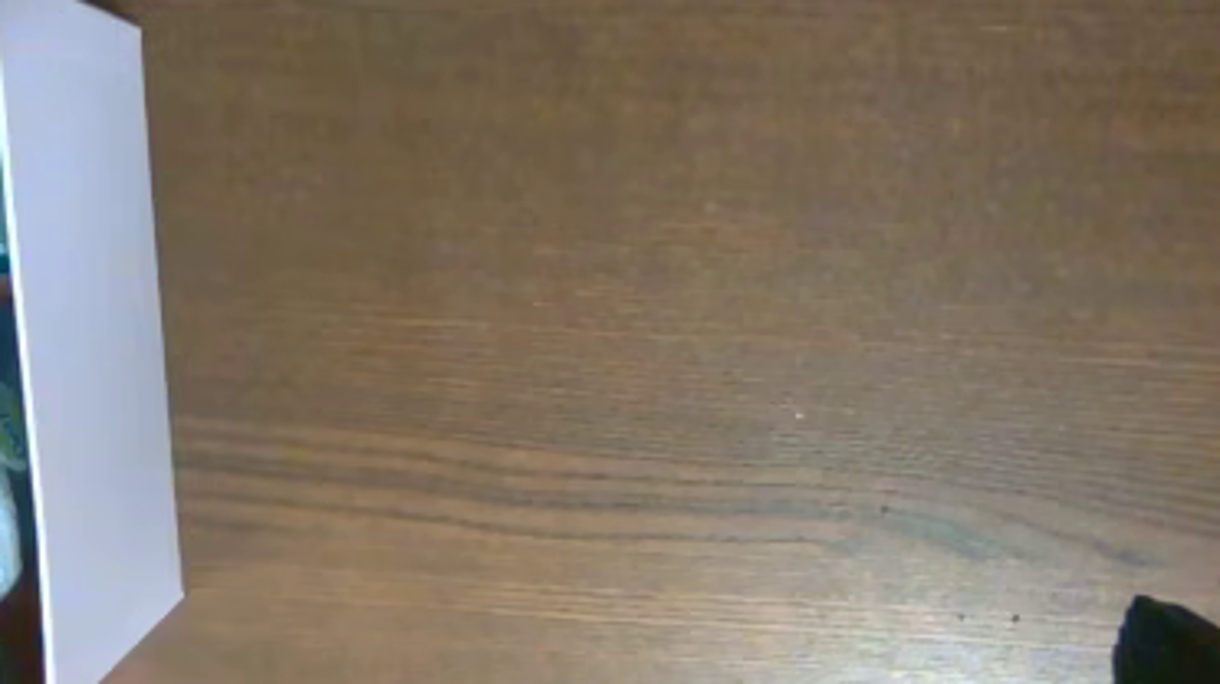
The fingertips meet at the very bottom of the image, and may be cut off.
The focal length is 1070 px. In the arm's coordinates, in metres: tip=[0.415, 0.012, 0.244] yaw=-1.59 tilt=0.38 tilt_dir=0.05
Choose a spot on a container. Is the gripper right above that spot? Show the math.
Container: at (90, 323)
Spot straight below the gripper: (548, 357)
Error right in the image ≈ -0.127 m
Error up in the image ≈ 0.014 m
Image right, in the arm's axes = (cos(yaw), sin(yaw)) = (cos(-1.59), sin(-1.59)) = (-0.019, -1.000)
Image up, in the arm's axes = (-sin(yaw), cos(yaw)) = (1.000, -0.019)
Move = error right × image right + error up × image up = -0.127 × (-0.019, -1.000) + 0.014 × (1.000, -0.019) = (0.016, 0.127) m
New position = tip + move = (0.415, 0.012) + (0.016, 0.127) = (0.431, 0.139) m
Distance to move = √(0.016² + 0.127²) = 0.128 m
Lined up (within 0.02 m)? 0.128 ≥ 0.02, so no
